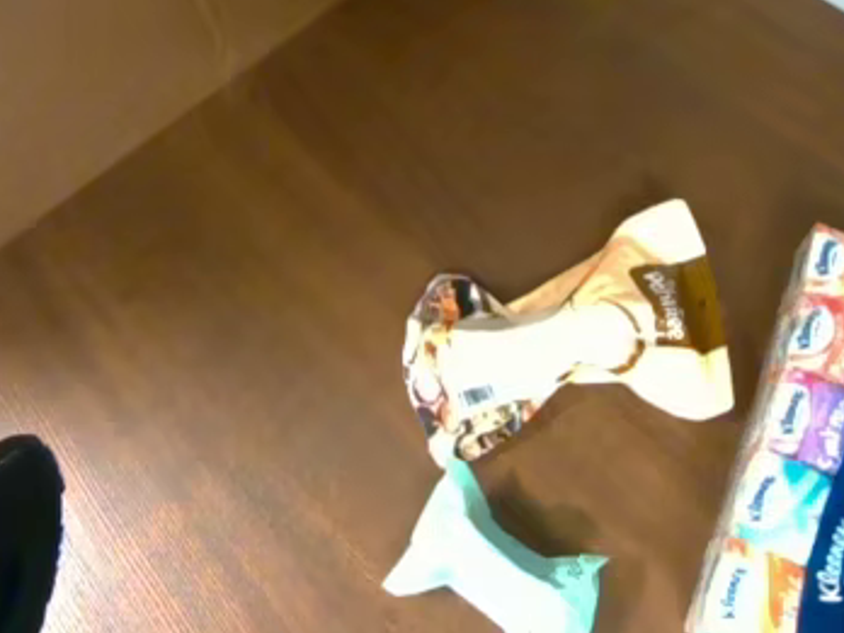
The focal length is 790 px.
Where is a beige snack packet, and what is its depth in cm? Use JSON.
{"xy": [617, 323], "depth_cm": 51.8}
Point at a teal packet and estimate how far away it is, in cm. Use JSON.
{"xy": [532, 590], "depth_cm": 43.2}
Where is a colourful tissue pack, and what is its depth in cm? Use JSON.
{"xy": [789, 537], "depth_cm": 43.3}
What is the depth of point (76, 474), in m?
0.088
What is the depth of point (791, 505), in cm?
44.1
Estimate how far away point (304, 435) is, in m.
0.526
